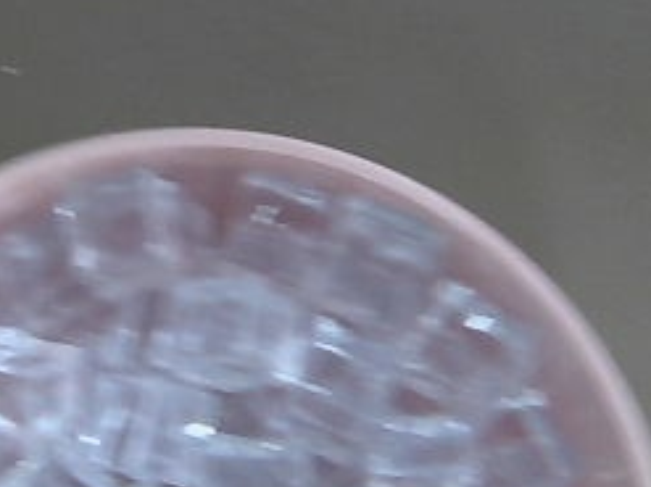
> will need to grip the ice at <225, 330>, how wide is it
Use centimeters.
About 3.0cm
